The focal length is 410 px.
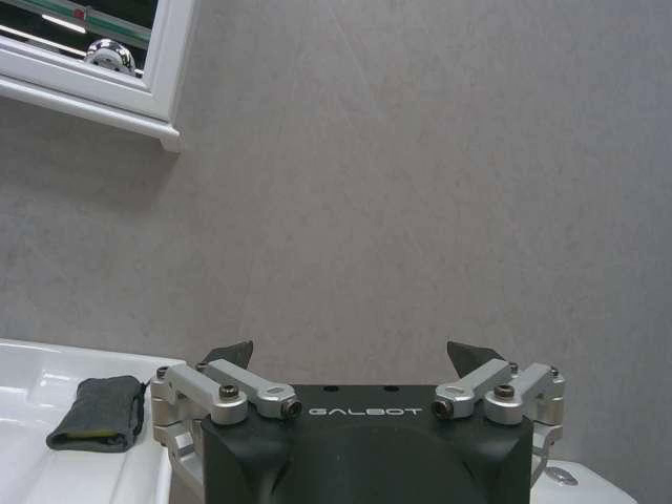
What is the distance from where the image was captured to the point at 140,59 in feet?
2.01

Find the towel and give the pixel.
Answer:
(98, 413)
